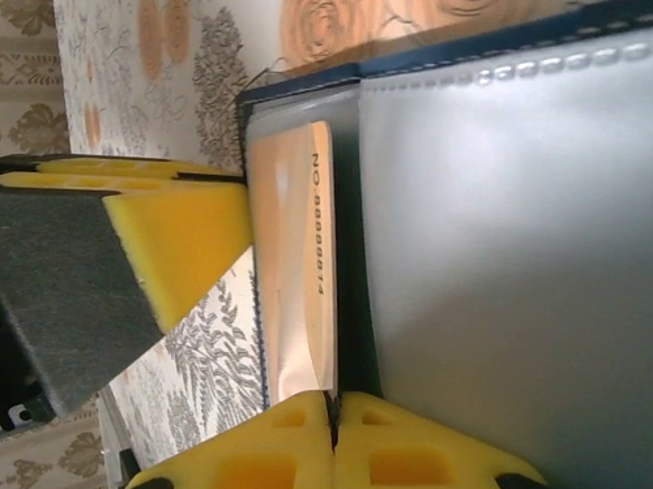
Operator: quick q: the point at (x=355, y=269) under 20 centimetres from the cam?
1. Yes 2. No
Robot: 1
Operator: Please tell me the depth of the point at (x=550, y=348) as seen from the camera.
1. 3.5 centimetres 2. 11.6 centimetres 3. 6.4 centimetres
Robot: 3
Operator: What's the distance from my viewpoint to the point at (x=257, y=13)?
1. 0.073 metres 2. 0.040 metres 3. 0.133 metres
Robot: 3
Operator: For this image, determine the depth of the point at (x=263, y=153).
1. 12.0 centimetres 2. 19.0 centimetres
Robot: 1
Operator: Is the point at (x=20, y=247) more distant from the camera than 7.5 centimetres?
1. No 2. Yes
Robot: 2
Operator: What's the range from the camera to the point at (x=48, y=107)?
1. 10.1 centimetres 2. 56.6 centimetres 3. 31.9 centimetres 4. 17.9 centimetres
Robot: 2
